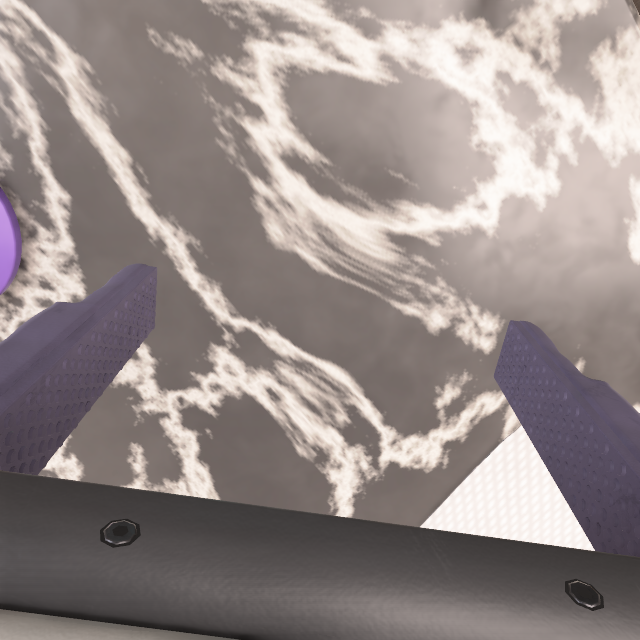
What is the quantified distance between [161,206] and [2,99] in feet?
0.352

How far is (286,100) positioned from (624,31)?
19.1cm

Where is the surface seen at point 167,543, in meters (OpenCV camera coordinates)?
(-0.019, 0.027, 0.068)

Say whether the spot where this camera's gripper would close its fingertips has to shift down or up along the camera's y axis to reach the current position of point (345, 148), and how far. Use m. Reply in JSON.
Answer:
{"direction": "up", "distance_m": 0.104}

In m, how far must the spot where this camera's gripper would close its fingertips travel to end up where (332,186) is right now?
0.159

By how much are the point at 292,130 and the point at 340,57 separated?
4.8 cm

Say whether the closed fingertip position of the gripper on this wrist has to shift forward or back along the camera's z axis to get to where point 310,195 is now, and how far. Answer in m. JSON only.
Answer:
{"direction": "forward", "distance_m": 0.137}

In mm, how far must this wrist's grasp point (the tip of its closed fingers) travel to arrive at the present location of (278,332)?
174

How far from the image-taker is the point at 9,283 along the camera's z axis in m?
0.366

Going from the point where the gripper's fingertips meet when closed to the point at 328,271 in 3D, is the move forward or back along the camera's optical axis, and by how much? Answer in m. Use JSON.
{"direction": "forward", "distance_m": 0.155}

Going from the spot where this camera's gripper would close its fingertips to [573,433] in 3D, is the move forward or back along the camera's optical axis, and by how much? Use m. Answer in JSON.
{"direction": "back", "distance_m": 0.060}

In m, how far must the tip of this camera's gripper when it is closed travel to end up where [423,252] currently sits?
0.167

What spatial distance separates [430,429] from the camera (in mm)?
404

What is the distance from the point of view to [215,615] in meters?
0.060

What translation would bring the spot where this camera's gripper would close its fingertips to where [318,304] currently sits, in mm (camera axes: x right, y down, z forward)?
(-5, -11, 163)

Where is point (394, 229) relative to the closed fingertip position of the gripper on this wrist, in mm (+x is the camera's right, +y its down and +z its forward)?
(43, -58, 144)

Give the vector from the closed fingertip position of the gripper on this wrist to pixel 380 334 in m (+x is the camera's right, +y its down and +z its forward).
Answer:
(0.037, 0.009, 0.170)

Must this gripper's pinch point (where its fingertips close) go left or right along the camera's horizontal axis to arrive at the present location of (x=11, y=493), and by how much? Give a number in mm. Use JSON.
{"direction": "left", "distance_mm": 44}

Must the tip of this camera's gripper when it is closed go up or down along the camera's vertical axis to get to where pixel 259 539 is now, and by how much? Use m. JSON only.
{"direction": "down", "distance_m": 0.027}

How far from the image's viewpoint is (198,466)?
1.379 feet
